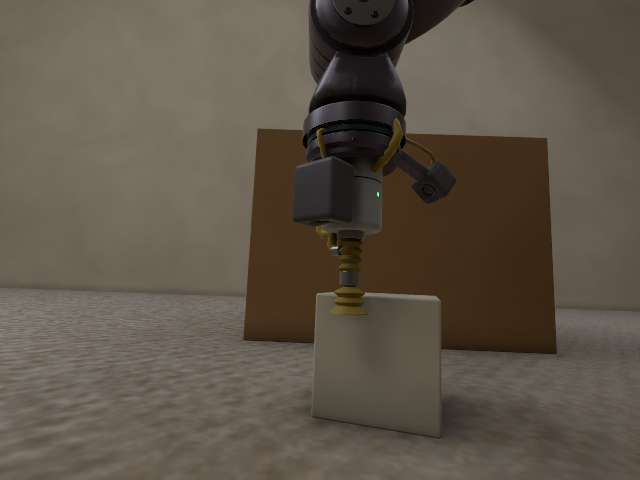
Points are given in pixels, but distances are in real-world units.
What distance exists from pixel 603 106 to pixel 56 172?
336.0 cm

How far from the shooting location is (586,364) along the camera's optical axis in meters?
0.467

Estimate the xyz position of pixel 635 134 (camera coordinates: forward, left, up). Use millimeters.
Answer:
(2182, -2047, 684)

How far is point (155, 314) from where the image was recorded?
0.853 meters

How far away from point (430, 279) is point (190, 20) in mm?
2257

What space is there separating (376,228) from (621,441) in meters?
0.221

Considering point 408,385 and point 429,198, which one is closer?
point 408,385

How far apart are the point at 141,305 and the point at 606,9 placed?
3.305m

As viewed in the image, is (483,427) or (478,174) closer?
(483,427)

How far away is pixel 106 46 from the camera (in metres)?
1.978

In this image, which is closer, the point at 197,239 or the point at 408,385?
the point at 408,385

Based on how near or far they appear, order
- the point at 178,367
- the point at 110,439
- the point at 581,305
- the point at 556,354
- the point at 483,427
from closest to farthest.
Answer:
the point at 110,439, the point at 483,427, the point at 178,367, the point at 556,354, the point at 581,305

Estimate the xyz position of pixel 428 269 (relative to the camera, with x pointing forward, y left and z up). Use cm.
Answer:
(55.1, -17.8, -4.8)

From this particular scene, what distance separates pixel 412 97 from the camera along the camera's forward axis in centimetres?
209.1

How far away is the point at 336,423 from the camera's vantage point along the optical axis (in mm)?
237

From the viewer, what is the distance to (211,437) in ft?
0.685

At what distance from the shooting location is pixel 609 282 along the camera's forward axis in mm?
2045

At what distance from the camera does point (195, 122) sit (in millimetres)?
1965

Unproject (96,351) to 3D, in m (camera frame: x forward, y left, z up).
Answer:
(0.425, 0.282, -0.141)

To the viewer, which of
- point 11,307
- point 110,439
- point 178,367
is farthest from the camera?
point 11,307

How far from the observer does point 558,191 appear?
2.091 metres

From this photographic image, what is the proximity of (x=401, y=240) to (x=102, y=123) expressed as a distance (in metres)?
2.050

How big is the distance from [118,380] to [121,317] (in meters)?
0.527
